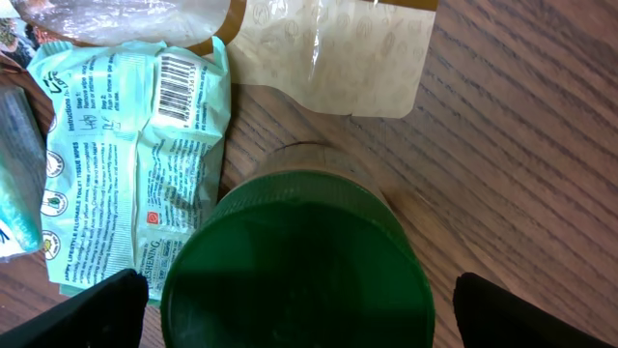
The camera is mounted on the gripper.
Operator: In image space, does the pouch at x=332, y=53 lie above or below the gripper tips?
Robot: Above.
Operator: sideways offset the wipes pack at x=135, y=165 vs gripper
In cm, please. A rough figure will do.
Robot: Left by 7 cm.
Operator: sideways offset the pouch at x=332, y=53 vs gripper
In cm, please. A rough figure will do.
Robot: Right by 1 cm.
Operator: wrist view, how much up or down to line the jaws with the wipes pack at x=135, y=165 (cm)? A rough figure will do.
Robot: Up by 2 cm.
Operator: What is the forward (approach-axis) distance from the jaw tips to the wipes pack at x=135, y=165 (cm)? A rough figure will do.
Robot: Roughly 5 cm.
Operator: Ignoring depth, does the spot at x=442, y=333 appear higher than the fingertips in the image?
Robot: No.
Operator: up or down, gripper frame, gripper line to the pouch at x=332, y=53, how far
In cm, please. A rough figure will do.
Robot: Up by 6 cm.
